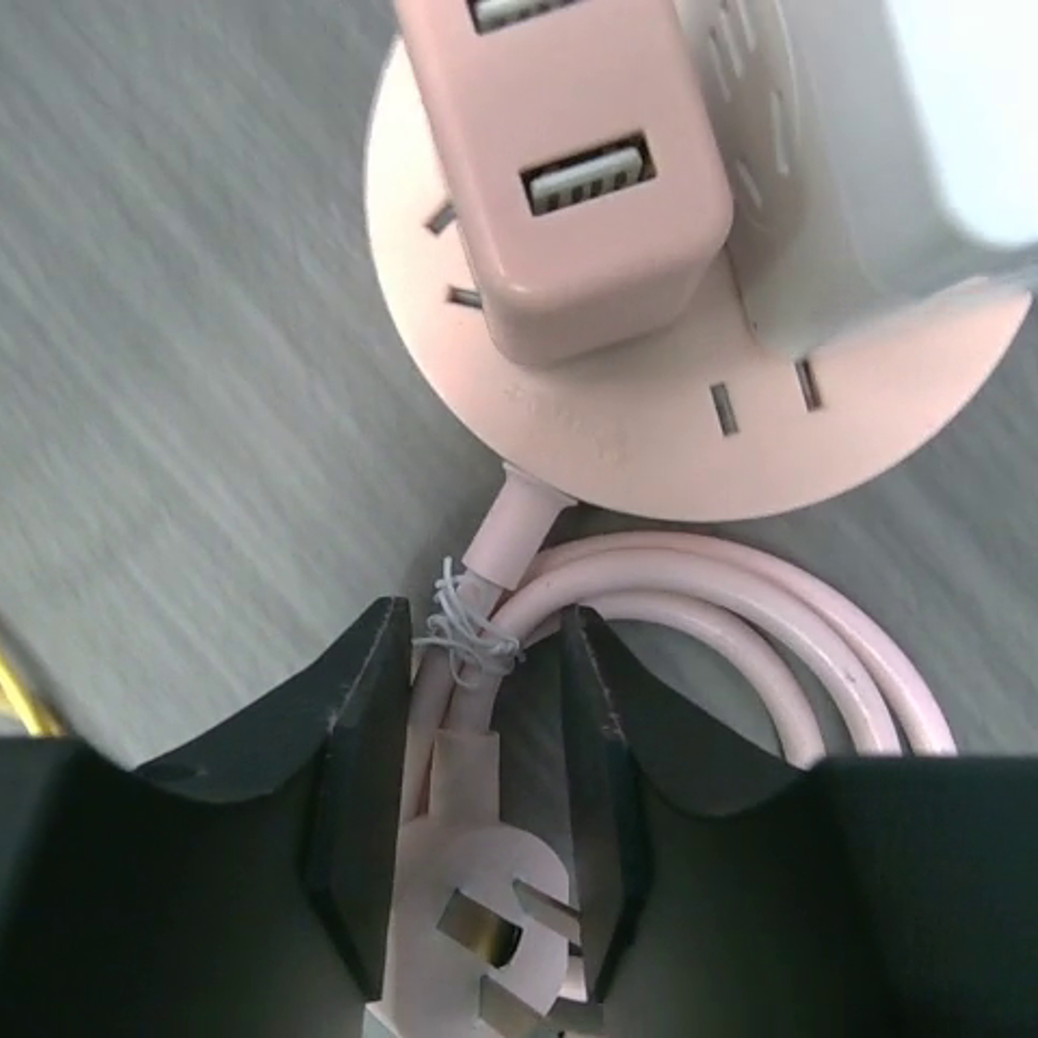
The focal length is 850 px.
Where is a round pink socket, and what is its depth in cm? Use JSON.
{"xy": [684, 422], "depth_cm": 12.3}
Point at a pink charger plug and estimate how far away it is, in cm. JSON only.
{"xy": [582, 171], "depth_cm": 8.1}
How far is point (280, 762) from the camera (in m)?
0.075
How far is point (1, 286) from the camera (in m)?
0.160
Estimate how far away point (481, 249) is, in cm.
8.2
